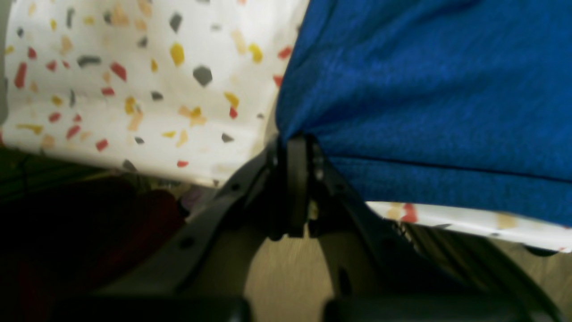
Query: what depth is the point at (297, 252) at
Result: Close to 106.2cm.
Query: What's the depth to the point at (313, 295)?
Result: I'd estimate 106.9cm.
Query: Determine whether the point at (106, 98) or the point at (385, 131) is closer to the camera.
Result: Pretty sure it's the point at (385, 131).
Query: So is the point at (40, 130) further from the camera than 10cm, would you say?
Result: Yes.
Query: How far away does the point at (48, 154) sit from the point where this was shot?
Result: Maybe 17.6cm.
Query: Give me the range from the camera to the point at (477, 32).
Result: It's 12.6cm away.
